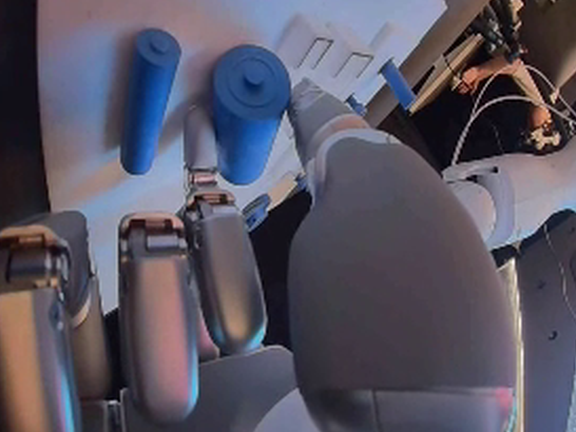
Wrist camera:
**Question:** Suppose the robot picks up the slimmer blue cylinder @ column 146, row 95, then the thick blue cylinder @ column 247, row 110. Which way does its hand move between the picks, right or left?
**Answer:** right

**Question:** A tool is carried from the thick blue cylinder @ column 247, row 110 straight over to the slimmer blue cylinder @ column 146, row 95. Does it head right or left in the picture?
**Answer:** left

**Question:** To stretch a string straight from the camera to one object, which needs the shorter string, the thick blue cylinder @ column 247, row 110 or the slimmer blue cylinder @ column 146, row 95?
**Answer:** the slimmer blue cylinder

